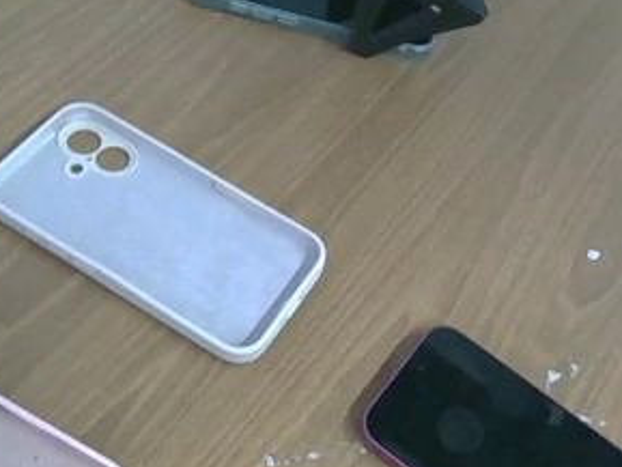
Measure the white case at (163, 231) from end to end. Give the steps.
Real size ≈ 15.4 cm
Edges: (22, 143), (292, 311)
Size in the image = √((292 − 22)² + (311 − 143)²) = 318 px
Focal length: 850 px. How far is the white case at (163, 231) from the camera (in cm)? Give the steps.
Distance from the camera = focal length × real size / size in the image = 850 × 15.4 / 318 = 41.2 cm
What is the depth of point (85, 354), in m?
0.359
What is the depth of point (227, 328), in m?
0.376
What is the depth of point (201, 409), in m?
0.357
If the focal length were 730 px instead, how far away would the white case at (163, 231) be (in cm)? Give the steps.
Distance from the camera = focal length × real size / size in the image = 730 × 15.4 / 318 = 35.4 cm
